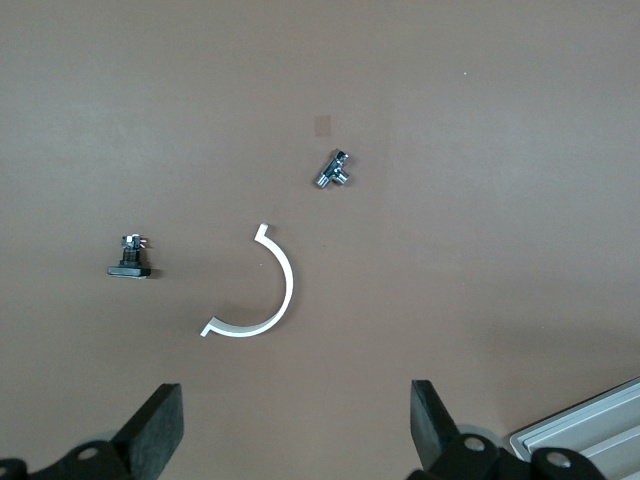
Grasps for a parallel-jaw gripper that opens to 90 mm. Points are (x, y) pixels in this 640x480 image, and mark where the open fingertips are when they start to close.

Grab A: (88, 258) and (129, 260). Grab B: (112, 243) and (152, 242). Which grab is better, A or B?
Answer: B

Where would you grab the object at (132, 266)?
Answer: [[114, 259], [155, 274]]

